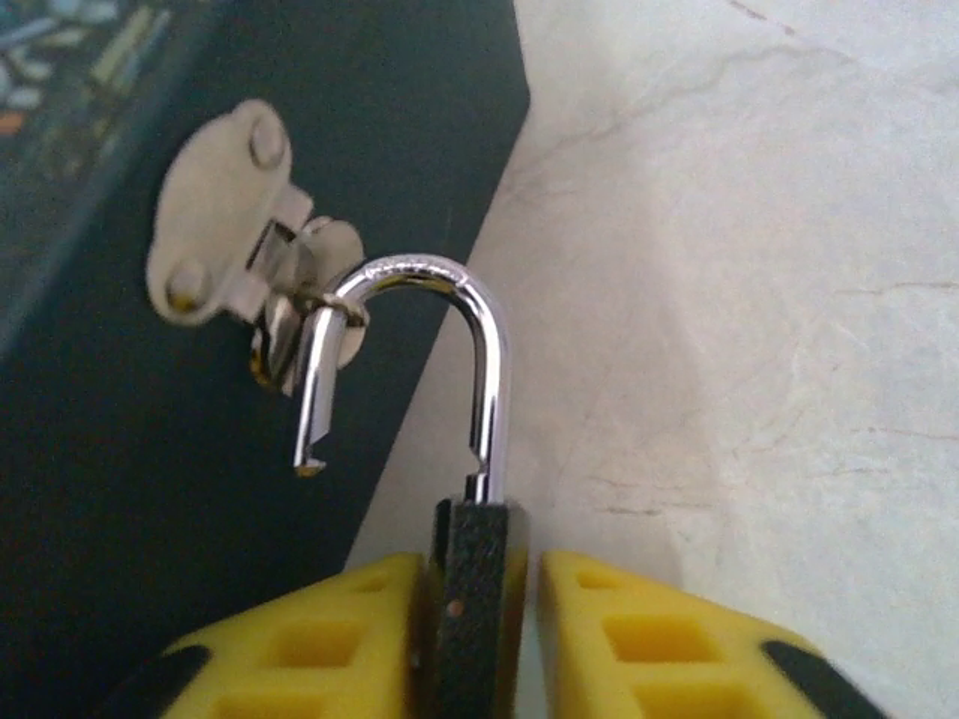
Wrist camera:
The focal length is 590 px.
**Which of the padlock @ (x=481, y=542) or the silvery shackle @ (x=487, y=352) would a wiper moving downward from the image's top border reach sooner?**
the silvery shackle

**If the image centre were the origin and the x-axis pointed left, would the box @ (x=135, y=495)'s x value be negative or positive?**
positive

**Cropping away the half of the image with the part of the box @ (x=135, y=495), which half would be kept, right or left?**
right

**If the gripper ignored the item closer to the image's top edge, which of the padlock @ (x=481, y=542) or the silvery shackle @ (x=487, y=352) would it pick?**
the padlock

